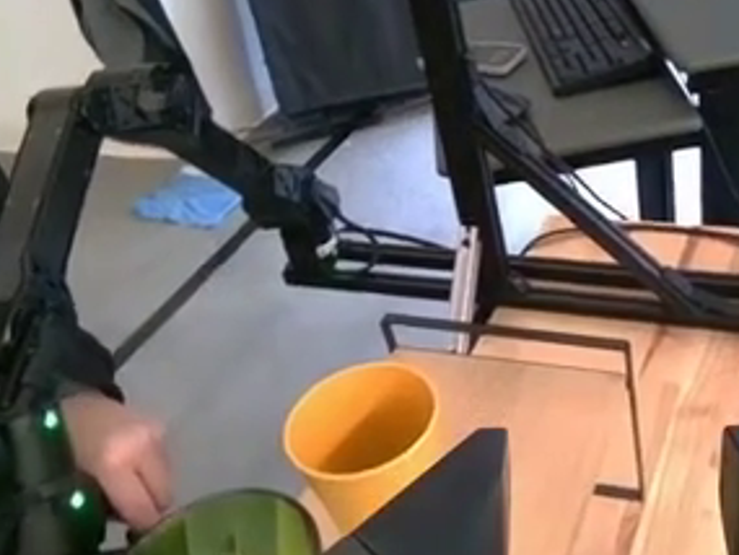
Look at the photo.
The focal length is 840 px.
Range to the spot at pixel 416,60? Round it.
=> 347cm.
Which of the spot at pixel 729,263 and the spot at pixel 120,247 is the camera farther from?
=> The spot at pixel 120,247.
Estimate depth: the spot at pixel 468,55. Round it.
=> 77cm.
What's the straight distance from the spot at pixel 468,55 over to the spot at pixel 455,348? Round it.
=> 29cm.
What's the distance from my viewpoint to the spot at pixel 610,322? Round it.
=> 88cm.
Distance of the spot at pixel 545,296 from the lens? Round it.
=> 91cm.
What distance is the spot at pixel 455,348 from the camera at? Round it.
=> 88cm.
